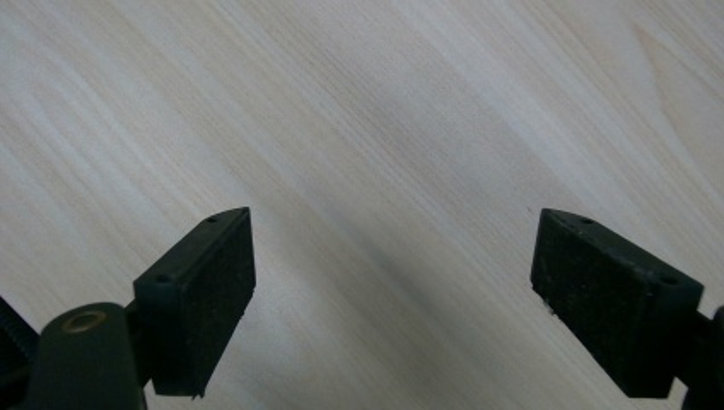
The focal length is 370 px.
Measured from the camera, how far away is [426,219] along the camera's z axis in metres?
0.152

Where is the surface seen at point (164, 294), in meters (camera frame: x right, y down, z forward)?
(-0.033, 0.015, 0.062)

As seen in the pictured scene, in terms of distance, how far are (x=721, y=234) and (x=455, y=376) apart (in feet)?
0.424

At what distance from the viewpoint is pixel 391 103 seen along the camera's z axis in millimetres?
152

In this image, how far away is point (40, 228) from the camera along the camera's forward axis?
14.5 centimetres

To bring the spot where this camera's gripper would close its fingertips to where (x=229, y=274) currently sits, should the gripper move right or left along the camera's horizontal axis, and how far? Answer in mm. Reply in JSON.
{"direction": "left", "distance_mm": 38}

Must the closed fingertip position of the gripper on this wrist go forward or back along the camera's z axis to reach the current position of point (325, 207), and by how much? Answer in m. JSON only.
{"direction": "forward", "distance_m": 0.038}

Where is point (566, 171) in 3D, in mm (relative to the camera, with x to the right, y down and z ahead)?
(86, -14, 155)

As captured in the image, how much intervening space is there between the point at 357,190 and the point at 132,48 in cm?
10.7

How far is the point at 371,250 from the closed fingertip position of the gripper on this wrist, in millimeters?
40

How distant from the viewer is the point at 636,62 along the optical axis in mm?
157

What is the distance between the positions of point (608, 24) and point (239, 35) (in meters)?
0.155

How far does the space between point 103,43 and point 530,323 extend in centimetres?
20.8

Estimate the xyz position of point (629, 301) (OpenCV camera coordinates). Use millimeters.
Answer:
(50, 18, 68)

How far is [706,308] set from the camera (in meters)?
0.156

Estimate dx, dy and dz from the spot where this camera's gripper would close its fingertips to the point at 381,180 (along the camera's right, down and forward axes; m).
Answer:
(0.000, -0.019, 0.039)

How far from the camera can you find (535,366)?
153mm

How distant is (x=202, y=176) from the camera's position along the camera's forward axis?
14.8 centimetres

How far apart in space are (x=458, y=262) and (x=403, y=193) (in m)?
0.036

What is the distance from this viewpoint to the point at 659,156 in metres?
0.157

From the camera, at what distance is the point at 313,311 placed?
0.149 meters

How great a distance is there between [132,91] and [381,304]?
0.132 meters
